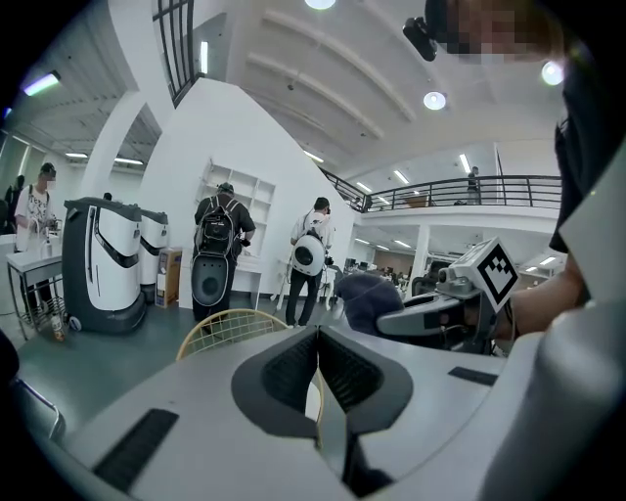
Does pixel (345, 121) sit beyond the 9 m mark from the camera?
No.

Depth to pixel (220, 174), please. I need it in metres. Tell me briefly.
The photo places pixel (220, 174) at a depth of 1.74 m.

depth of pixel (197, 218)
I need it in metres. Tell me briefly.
The depth of pixel (197, 218) is 1.19 m.

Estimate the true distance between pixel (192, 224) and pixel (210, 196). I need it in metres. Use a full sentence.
A string stretched from pixel (192, 224) to pixel (210, 196) would measure 0.47 m.

